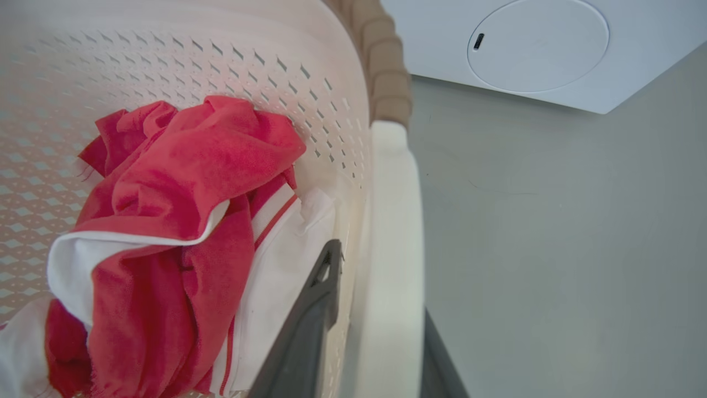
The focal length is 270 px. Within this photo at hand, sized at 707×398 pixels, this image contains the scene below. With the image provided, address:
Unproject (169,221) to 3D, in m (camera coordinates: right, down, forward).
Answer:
(-0.077, 0.009, 0.111)

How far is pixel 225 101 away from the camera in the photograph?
0.140 m

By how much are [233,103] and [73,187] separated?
0.529ft

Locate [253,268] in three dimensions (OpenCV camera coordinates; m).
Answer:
(-0.053, 0.036, 0.142)

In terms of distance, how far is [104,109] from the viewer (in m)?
0.178

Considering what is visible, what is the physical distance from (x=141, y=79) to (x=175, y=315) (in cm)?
13.5

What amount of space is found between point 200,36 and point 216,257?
10.0 cm

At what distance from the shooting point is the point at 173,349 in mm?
125

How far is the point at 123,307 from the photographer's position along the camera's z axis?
111 millimetres

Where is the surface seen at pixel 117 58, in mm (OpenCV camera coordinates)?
(-130, -78, 141)

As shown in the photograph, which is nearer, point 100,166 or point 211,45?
point 211,45

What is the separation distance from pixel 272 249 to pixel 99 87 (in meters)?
0.155

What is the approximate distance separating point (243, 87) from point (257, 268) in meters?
0.095

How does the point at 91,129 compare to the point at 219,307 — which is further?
the point at 91,129

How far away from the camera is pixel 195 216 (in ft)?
0.371

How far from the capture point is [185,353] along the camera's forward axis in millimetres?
131

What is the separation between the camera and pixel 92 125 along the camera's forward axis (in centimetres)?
18.3

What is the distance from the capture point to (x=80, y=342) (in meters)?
0.129

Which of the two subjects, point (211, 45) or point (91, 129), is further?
point (91, 129)

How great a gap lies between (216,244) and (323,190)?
2.62 inches

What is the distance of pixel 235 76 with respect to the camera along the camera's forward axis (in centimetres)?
13.2
